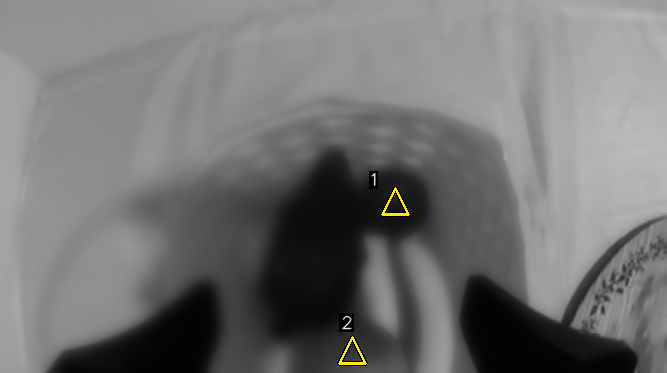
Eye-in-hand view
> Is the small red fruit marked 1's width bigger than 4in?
Nope.
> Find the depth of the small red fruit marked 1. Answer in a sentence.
From the viewpoint of this photo, the small red fruit marked 1 is 10.5in away.
